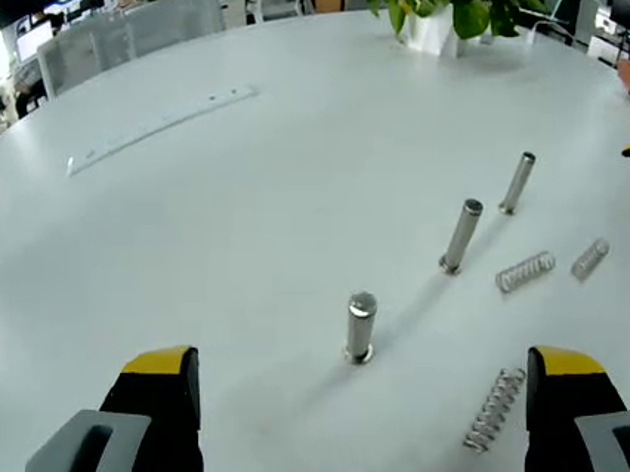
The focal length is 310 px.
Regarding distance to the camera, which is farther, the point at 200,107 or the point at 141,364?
the point at 200,107

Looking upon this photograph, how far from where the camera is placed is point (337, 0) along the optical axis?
3413 mm

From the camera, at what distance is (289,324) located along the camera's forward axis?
18.2 centimetres

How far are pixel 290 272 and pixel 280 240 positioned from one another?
30 mm

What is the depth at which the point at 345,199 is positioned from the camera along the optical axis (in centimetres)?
25.2

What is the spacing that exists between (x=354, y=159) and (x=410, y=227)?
0.10 meters

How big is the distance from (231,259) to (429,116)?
0.29 metres

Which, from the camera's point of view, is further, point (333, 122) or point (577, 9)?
point (577, 9)

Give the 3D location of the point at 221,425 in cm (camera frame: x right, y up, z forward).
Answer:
(-5.3, -10.1, 14.1)

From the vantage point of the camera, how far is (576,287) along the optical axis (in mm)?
173

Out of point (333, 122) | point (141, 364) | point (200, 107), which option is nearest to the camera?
point (141, 364)

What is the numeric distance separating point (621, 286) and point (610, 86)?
0.93m

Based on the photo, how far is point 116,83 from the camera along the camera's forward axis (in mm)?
565

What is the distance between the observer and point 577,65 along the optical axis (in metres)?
0.68

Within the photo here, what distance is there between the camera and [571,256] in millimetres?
192

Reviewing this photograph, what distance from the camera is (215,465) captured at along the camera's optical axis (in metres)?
0.12

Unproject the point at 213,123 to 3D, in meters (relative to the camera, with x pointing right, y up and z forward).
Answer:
(-0.129, 0.136, 0.357)

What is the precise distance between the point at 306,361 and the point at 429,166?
0.21 metres

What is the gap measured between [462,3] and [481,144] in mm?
341

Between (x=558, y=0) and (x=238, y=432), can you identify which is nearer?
(x=238, y=432)

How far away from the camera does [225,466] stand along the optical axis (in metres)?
0.12

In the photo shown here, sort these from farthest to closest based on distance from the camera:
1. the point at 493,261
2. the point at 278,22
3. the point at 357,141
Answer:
1. the point at 278,22
2. the point at 357,141
3. the point at 493,261

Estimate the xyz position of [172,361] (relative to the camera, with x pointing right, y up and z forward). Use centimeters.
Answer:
(-4.9, -4.2, 9.2)
